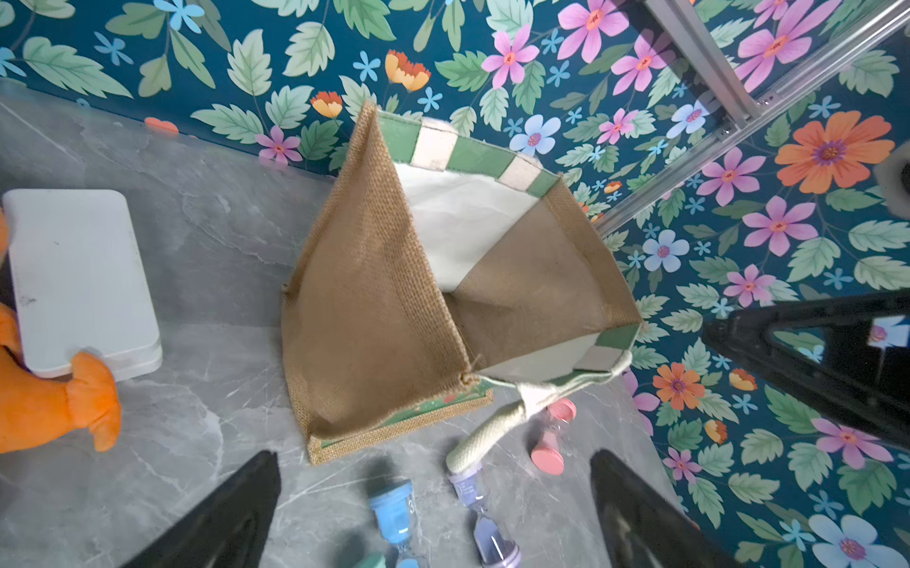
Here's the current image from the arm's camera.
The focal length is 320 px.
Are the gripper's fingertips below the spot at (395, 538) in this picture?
No.

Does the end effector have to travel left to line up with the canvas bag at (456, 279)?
No.

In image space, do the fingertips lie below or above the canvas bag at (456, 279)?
Below.

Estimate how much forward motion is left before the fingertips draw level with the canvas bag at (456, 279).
365 mm.

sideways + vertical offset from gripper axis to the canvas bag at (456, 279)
Right 24 mm, then down 118 mm.

